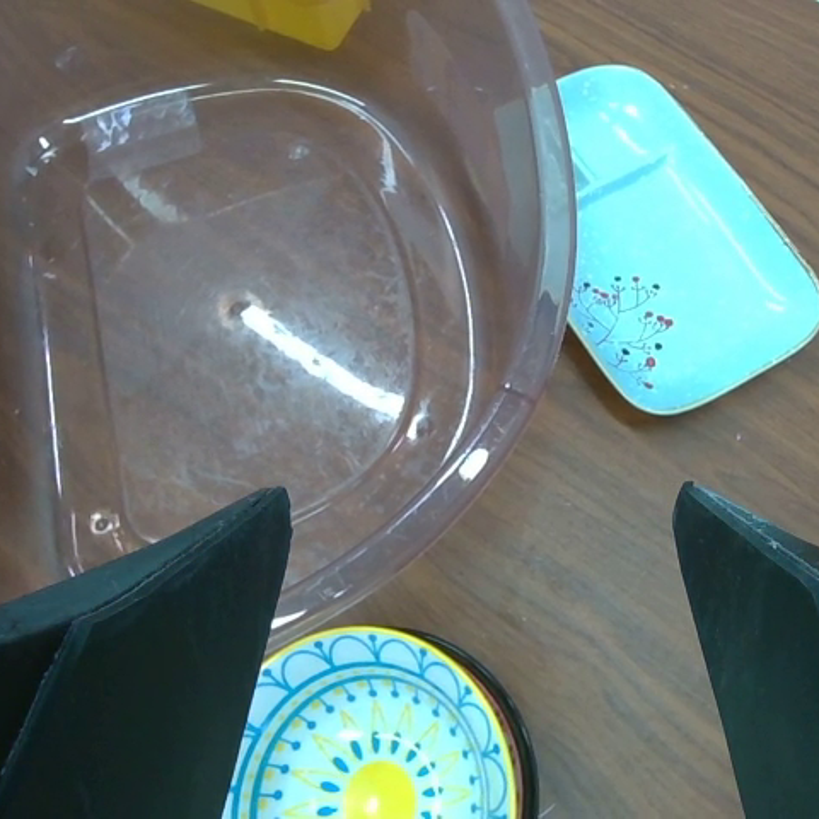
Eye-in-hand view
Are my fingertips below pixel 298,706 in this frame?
no
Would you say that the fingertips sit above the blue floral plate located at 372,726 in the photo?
yes
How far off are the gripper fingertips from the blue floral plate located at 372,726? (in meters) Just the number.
0.177
